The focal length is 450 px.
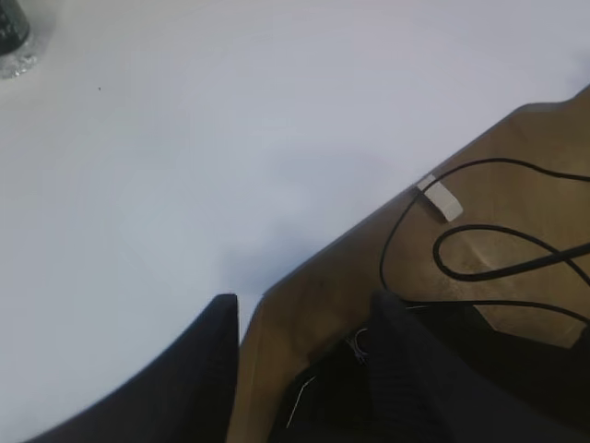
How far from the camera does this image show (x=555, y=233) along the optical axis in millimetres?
1224

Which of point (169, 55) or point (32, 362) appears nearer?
point (32, 362)

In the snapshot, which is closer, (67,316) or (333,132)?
(67,316)

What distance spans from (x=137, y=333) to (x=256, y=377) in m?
0.727

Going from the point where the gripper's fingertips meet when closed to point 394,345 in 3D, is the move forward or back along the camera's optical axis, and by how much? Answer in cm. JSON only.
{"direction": "back", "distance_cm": 2.7}

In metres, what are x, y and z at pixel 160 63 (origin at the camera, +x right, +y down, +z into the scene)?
(-0.123, -0.130, 0.416)

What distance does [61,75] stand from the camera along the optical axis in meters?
0.401

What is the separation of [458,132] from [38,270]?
14.39 inches

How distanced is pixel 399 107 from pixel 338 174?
9.5 centimetres

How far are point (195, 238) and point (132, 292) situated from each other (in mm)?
59

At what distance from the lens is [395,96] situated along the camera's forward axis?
0.428 meters

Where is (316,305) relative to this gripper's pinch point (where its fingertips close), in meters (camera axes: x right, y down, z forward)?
(0.047, 0.200, 0.939)

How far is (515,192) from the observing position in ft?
4.130

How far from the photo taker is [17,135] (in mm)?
373

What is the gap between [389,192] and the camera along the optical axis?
386mm

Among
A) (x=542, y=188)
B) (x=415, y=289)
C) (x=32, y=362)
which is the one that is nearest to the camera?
(x=32, y=362)

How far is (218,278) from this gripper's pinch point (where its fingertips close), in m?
0.230

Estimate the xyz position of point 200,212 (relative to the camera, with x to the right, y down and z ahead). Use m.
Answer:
(-0.076, 0.006, 0.361)

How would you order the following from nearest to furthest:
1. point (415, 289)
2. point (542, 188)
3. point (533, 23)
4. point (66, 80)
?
point (66, 80) < point (533, 23) < point (415, 289) < point (542, 188)

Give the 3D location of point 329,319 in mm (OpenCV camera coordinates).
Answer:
(78, 263, 1049)

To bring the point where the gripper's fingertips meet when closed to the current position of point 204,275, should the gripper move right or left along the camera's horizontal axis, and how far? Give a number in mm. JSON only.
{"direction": "left", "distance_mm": 71}

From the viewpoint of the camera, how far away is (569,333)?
3.706 feet

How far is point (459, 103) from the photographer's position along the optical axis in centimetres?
43.2

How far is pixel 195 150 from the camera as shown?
38.3 cm

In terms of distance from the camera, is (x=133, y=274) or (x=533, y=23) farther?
(x=533, y=23)

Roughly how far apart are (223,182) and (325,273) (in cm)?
75.3

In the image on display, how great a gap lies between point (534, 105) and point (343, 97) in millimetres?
192
